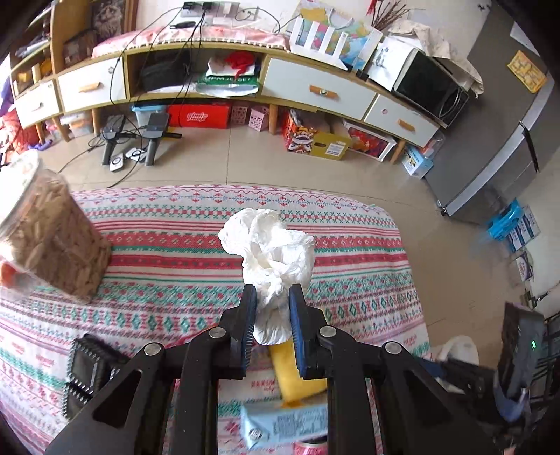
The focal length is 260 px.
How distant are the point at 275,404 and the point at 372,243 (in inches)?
10.22

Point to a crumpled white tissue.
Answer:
(271,259)

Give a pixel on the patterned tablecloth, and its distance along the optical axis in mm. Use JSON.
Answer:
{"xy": [350, 266], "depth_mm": 278}

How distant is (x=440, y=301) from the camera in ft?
2.313

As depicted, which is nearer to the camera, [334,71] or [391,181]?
[334,71]

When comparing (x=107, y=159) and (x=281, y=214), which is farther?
(x=107, y=159)

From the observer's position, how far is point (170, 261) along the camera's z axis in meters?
0.221

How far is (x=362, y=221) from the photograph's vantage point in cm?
32.6

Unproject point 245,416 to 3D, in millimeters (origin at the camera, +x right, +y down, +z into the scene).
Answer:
(-23, 149, 131)

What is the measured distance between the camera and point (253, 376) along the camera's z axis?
0.185 metres

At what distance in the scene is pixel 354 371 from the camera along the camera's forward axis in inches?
2.00

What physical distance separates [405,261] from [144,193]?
1.391 feet

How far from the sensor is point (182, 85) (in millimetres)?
635

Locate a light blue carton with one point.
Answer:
(280, 424)

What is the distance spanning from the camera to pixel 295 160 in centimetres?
88.4

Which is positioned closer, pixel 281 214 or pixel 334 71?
pixel 281 214

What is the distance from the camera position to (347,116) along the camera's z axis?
2.707 ft

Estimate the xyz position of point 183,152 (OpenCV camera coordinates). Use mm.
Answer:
(-356, -332, 759)

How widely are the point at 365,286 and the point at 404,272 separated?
102 mm

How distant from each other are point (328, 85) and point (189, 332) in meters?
0.906
